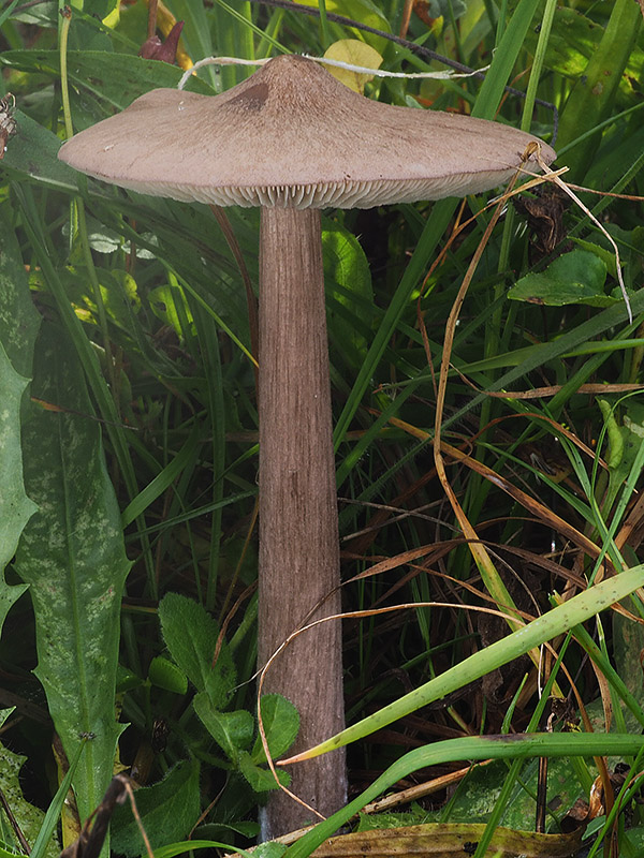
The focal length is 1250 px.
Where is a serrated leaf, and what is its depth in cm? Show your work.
Pixel: (75, 564)
Edges: (49, 324), (92, 809)
Span in the image = √((92 - 49)² + (809 - 324)²) = 487 px
True span ≈ 8.3 cm
Depth = focal length × true span / span in the image = 1250 × 8.3 / 487 = 21.3 cm
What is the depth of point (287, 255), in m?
0.209
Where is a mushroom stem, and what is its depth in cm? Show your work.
Pixel: (297, 507)
Edges: (289, 211), (310, 820)
Span in the image = √((310 - 289)² + (820 - 211)²) = 609 px
True span ≈ 10.5 cm
Depth = focal length × true span / span in the image = 1250 × 10.5 / 609 = 21.6 cm
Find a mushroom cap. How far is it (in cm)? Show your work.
Pixel: (295, 145)
Edges: (68, 141), (553, 153)
Span in the image = √((553 - 68)² + (153 - 141)²) = 485 px
True span ≈ 7.4 cm
Depth = focal length × true span / span in the image = 1250 × 7.4 / 485 = 19.1 cm
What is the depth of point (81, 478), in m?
0.219
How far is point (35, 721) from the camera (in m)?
0.226
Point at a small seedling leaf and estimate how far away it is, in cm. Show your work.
Pixel: (196, 647)
Edges: (167, 593), (227, 701)
Span in the image = √((227 - 167)² + (701 - 593)²) = 124 px
True span ≈ 2.1 cm
Depth = focal length × true span / span in the image = 1250 × 2.1 / 124 = 21.2 cm
